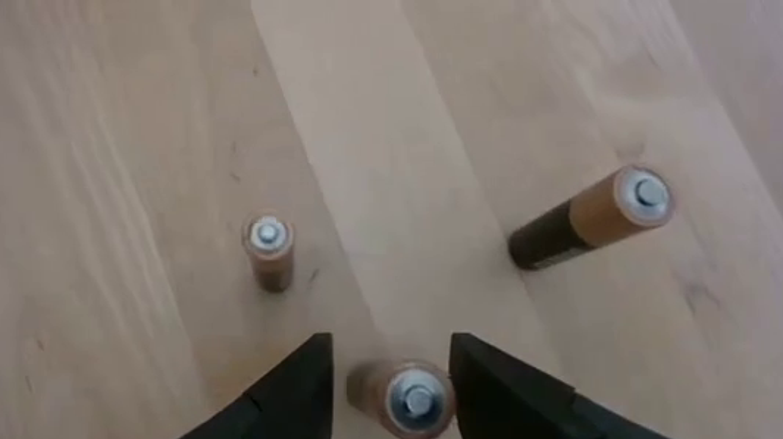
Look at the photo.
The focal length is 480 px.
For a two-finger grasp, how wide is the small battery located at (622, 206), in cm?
about 1.3 centimetres

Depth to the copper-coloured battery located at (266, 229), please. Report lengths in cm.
about 8.6 centimetres

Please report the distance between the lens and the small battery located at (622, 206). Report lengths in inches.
about 3.6 inches

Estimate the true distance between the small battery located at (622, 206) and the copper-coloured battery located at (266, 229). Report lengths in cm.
about 6.8 centimetres

